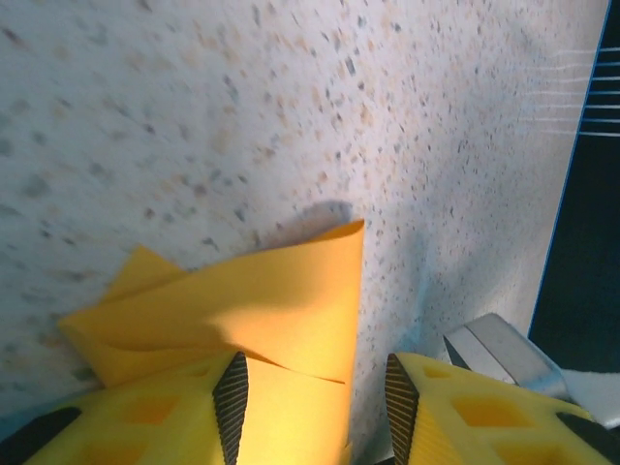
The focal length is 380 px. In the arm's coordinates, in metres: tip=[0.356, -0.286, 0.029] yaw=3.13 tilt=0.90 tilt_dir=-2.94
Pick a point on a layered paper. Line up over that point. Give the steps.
Layered paper: at (282, 291)
Spot straight below the gripper: (269, 345)
Offset right in the picture ~ 0.005 m
Offset up in the picture ~ 0.015 m
Picture right, in the arm's axes = (cos(yaw), sin(yaw)) = (cos(3.13), sin(3.13)) = (-1.000, 0.012)
Picture up, in the arm's axes = (-sin(yaw), cos(yaw)) = (-0.012, -1.000)
Move = offset right * picture right + offset up * picture up = 0.005 * (-1.000, 0.012) + 0.015 * (-0.012, -1.000) = (-0.005, -0.015) m
Goal = tip + move = (0.356, -0.286) + (-0.005, -0.015) = (0.351, -0.301) m
Distance to move = sqrt((-0.005)**2 + (-0.015)**2) = 0.016 m
Lined up to begin with (within 0.02 m)? 0.016 < 0.02, so yes
